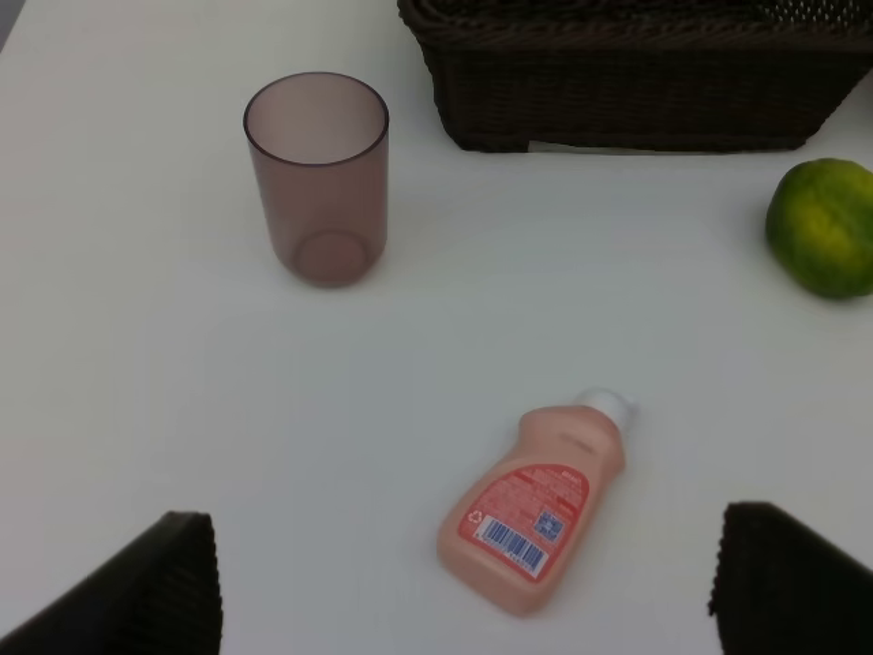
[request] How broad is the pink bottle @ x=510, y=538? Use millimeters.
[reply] 47
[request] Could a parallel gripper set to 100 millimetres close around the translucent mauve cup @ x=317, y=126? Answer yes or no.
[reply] yes
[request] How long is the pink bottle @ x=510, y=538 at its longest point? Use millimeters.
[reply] 113
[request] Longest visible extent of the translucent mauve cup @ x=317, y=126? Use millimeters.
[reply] 111
